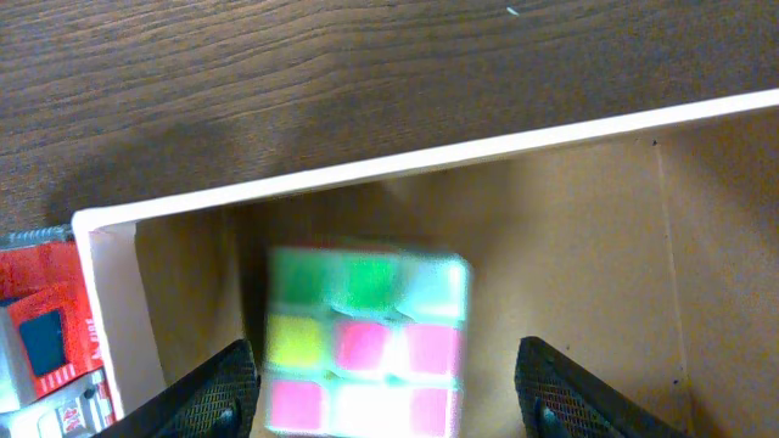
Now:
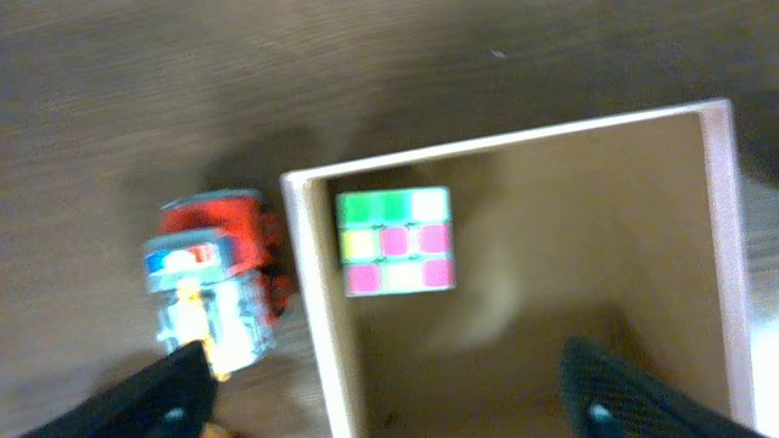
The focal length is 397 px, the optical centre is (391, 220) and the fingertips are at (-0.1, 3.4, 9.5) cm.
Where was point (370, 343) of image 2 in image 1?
out of view
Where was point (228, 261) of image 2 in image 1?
[24, 373]
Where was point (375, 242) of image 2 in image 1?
[326, 341]
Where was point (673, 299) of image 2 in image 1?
out of view
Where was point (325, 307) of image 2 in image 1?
out of view
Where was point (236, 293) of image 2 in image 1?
[59, 422]
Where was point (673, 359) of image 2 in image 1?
out of view
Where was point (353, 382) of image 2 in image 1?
out of view
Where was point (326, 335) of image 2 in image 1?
out of view
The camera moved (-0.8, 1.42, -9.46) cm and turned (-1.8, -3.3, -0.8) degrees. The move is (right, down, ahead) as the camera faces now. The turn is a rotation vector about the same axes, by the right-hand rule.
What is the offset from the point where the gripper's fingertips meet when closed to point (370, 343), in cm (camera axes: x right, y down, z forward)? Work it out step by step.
Same point in image 1: out of view, so can't triangulate
Estimated depth ≈ 27.5 cm
Right of the camera = (x − centre x) × depth ÷ focal length = (370 − 391) × 27.5 ÷ 397 = -1.5 cm
Down from the camera = (y − centre y) × depth ÷ focal length = (343 − 220) × 27.5 ÷ 397 = 8.5 cm
Offset = (right, down, depth) − fingertips = (-1.5, 8.5, 27.5) − (-0.1, 3.4, 9.5) = (-1.4, 5.1, 18.0) cm
Between the fingers? no
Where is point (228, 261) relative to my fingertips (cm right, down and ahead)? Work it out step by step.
Same point in image 1: (24, 373)
Lens distortion: small
Without the rotation = (24, 373) rotated by (1.8, 3.3, 0.8) degrees = (66, 347)
Disparity in x = 66 − 228 = -162 px
Pixels from centre = 66 − 391 = -325 px
Depth = (focal length × move right − pixels from centre × move ahead) ÷ disparity = (397 × (-0.8) − (-325) × (-9.46)) ÷ (-162) = (-317.6 − 3074.5) ÷ (-162) = -3392.1 ÷ (-162) = 20.9 cm
Right of the camera = (x − centre x) × depth ÷ focal length = (228 − 391) × 20.9 ÷ 397 = -8.6 cm
Down from the camera = (y − centre y) × depth ÷ focal length = (261 − 220) × 20.9 ÷ 397 = 2.2 cm
Offset = (right, down, depth) − fingertips = (-8.6, 2.2, 20.9) − (-0.1, 3.4, 9.5) = (-8.5, -1.2, 11.4) cm
Between the fingers? no
